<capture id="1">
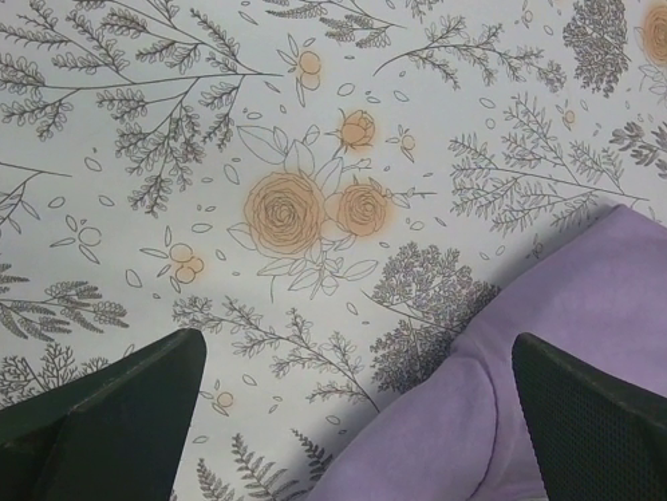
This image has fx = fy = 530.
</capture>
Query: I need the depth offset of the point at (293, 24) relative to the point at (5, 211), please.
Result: 4.0 centimetres
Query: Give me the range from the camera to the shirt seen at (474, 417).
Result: 24.6 centimetres
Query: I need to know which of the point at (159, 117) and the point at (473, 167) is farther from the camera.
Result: the point at (473, 167)
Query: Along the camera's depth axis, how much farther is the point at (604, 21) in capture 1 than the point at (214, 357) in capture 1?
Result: 8.0 centimetres
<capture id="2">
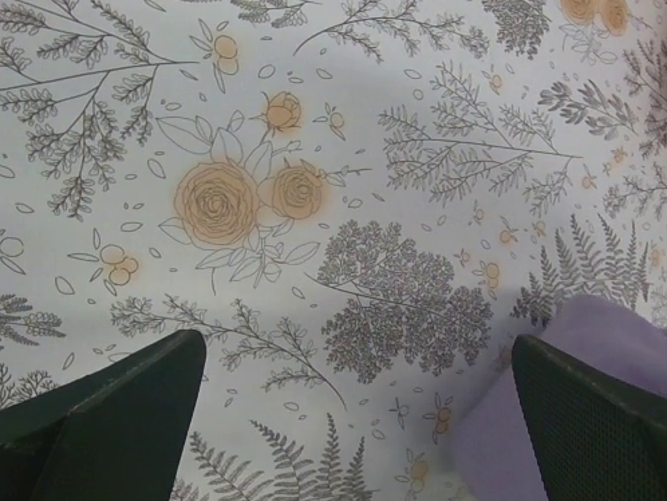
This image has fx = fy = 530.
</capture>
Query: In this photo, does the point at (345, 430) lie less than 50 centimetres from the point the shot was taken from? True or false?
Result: true
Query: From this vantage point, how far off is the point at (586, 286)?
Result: 37.5 centimetres
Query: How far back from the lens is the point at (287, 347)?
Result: 26.7 centimetres
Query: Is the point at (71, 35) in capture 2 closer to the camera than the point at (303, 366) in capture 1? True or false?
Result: true
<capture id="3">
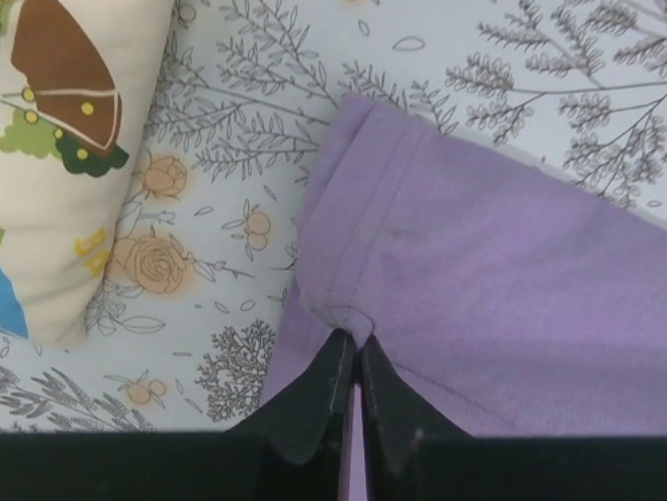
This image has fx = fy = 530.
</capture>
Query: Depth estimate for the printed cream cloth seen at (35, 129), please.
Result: 18.9 centimetres
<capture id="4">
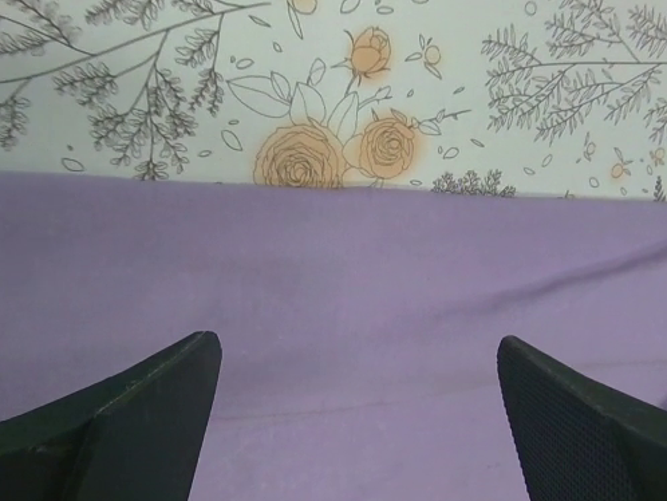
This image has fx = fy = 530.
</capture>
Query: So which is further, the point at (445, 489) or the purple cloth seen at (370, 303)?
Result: the point at (445, 489)
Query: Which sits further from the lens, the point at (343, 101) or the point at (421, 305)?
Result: the point at (421, 305)
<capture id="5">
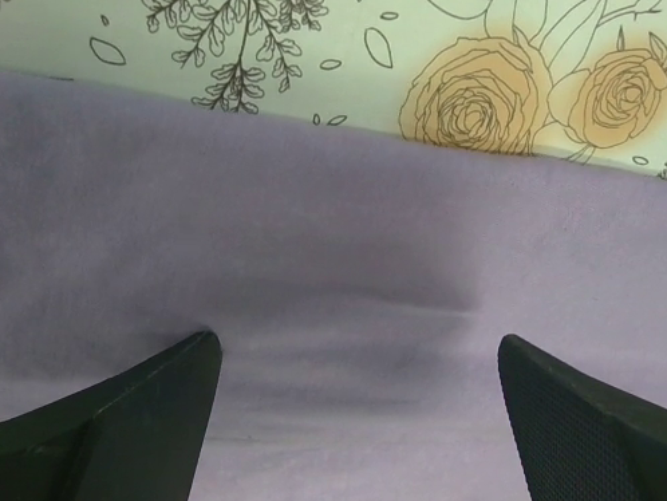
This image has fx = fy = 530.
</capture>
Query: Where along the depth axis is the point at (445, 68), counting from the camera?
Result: 12.3 centimetres
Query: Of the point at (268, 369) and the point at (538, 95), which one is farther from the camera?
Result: the point at (268, 369)
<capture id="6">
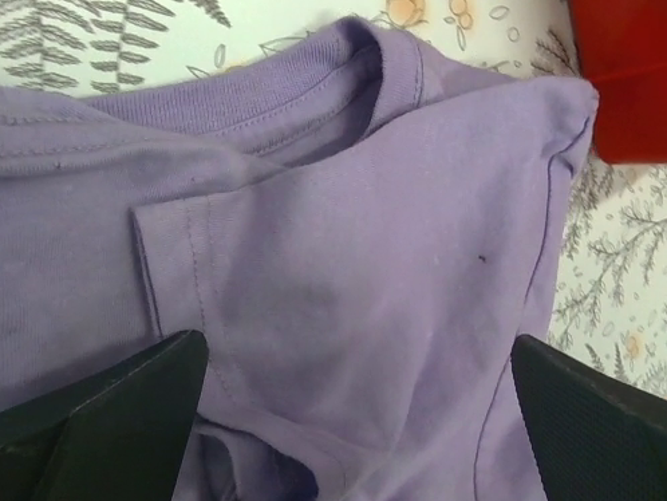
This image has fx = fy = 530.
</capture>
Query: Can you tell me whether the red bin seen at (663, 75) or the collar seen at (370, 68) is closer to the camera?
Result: the collar
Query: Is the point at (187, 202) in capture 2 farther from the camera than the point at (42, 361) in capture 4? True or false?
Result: true
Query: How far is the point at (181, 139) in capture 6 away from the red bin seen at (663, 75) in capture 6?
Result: 18.6 centimetres
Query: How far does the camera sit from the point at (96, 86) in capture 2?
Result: 22.4 centimetres
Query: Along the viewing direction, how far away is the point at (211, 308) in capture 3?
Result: 23.7 centimetres
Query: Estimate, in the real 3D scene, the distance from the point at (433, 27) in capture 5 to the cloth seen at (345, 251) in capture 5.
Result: 5.9 centimetres
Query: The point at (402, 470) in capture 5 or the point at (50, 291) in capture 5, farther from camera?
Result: the point at (402, 470) in capture 5
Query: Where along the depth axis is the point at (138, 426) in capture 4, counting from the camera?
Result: 9.7 centimetres
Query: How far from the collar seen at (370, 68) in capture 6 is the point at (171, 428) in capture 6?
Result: 12.4 centimetres
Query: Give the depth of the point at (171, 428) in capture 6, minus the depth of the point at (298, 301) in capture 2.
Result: -14.4 centimetres
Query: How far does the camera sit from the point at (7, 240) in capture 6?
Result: 12.9 centimetres
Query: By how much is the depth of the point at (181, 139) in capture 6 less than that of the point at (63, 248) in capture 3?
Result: 6.4 centimetres
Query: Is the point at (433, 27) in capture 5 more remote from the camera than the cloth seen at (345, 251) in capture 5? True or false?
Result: false
